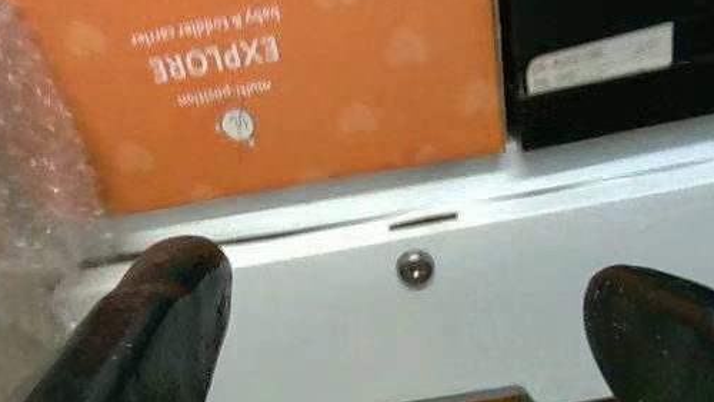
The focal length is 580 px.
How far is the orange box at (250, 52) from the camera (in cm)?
26.6
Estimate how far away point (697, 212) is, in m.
0.304
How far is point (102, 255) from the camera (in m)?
0.308
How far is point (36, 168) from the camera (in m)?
0.274
